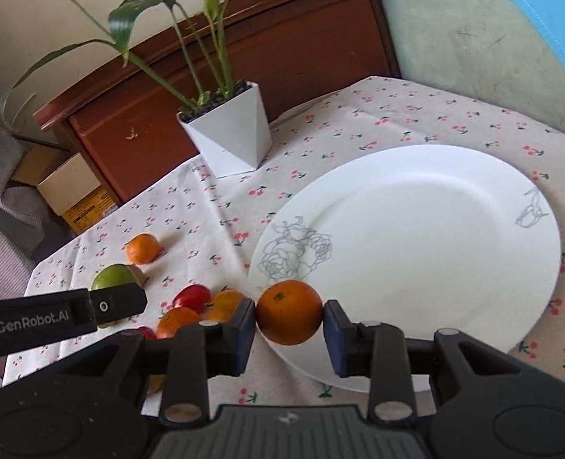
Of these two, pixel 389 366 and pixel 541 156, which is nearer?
pixel 389 366

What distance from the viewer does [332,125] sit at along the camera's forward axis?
1.337 feet

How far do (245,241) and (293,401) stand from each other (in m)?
0.15

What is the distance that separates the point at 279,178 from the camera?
1.171 feet

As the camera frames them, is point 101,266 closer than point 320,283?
No

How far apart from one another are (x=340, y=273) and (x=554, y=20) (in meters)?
0.29

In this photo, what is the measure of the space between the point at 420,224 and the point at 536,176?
103 mm

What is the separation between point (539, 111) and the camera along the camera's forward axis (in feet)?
0.94

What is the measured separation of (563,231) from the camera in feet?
0.58

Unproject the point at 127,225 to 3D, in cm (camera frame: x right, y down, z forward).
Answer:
(-18.9, -0.4, 41.0)

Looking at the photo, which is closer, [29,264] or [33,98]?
[29,264]

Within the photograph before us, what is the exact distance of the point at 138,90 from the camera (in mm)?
386

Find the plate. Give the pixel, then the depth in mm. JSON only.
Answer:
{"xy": [412, 237], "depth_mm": 226}

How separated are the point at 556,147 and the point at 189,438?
314mm

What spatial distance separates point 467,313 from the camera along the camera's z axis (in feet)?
0.55

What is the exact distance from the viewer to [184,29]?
352 mm

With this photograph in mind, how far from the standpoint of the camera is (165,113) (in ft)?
1.36

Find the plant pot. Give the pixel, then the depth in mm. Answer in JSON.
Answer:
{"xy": [232, 136], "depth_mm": 366}

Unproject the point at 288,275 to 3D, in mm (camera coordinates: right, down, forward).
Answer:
(4, 30, 238)
